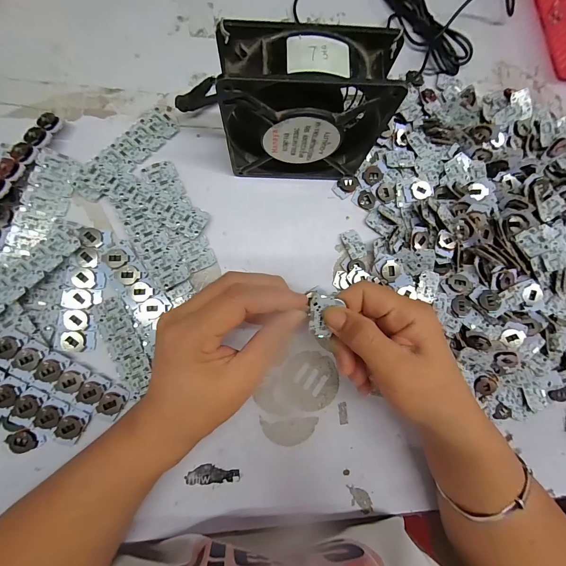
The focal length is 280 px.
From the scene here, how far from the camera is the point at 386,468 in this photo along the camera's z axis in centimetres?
27.1

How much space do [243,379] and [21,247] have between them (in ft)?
0.74

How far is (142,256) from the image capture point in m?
0.25

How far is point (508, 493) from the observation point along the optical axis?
20.1 cm

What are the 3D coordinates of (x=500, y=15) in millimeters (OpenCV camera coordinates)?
(261, -320, 340)

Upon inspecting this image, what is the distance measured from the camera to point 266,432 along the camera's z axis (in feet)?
0.85

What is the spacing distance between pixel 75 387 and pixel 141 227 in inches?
5.68

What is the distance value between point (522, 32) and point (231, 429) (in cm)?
55.6

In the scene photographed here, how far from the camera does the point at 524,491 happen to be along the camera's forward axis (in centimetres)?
21.0

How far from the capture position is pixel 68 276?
24.8cm

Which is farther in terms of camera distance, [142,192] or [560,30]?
[560,30]

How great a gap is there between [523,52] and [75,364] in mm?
588

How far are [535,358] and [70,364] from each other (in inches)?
16.67

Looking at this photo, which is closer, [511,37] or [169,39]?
[169,39]

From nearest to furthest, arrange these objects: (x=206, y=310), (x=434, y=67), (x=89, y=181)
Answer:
1. (x=206, y=310)
2. (x=89, y=181)
3. (x=434, y=67)

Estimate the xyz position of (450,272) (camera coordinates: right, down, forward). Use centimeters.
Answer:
(16.4, -1.0, 27.9)

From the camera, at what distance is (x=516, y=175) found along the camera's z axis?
0.961ft

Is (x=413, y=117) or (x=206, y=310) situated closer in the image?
(x=206, y=310)

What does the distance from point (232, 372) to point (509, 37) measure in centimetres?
49.1

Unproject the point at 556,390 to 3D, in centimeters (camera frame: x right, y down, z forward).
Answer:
(27.4, 10.7, 28.5)

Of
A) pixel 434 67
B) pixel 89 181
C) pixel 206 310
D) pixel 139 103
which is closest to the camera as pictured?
pixel 206 310

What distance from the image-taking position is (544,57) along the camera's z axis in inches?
13.55

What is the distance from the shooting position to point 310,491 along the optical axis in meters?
0.26
